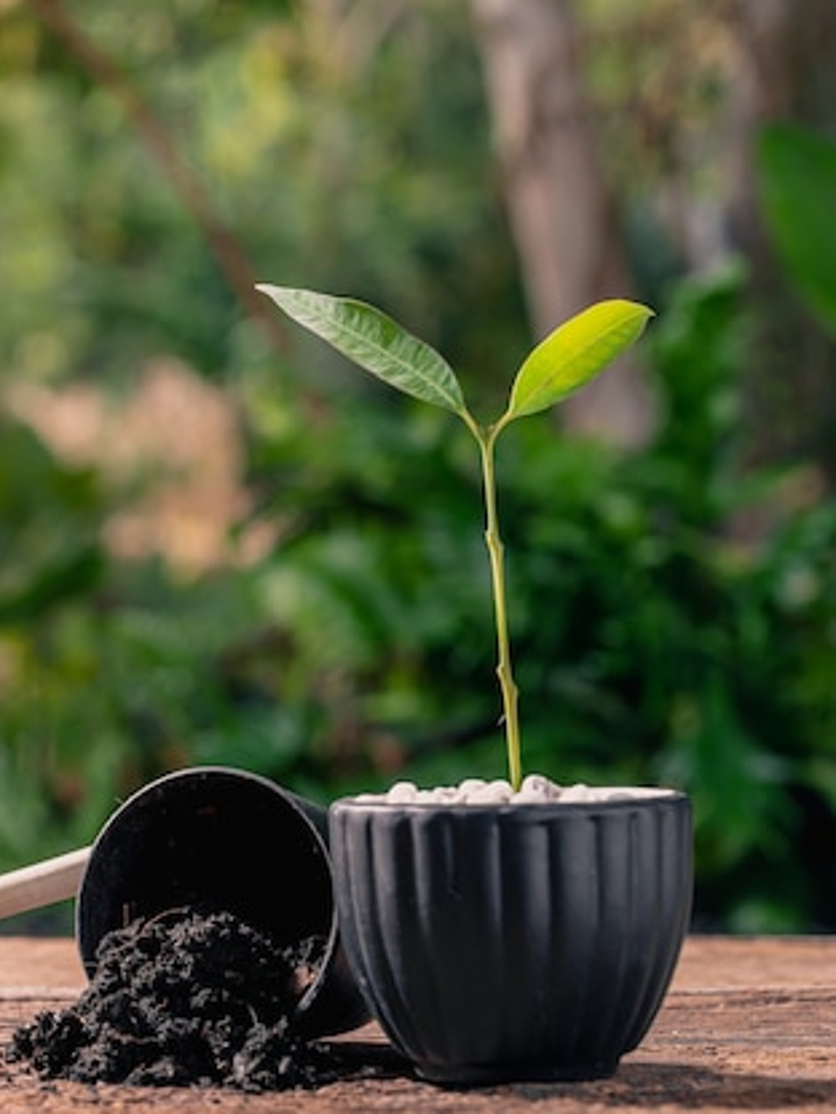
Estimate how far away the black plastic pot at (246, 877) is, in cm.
161.8
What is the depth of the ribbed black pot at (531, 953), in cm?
148.4
